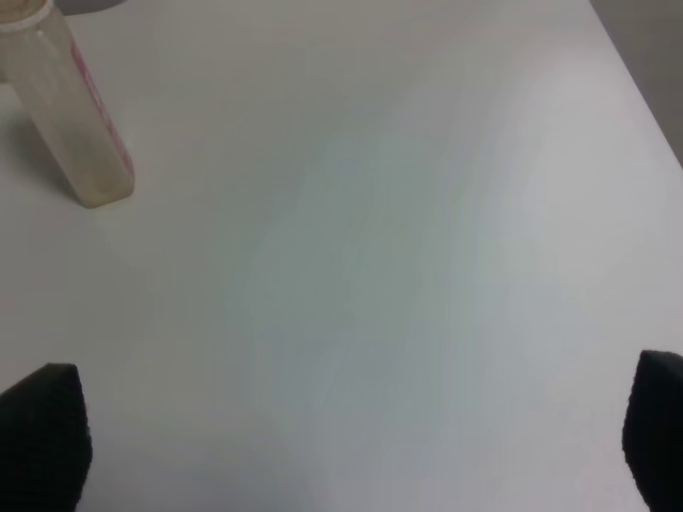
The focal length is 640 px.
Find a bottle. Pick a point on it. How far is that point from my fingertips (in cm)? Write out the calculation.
Where the fingertips would meet: pixel (364, 425), depth ≈ 12.0 cm
Bottle: pixel (44, 64), depth ≈ 34.9 cm
Ahead = object depth - fingertip depth = 34.9 - 12.0 = 22.9 cm
Right of the fingertips ≈ -16.3 cm
Down from the fingertips ≈ -13.6 cm
Straight-line distance = √(ahead² + right² + down²) = √(22.9² + (-16.3)² + (-13.6)²) = 31.2 cm
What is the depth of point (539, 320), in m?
0.374
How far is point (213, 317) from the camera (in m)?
0.383
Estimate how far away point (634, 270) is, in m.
0.393
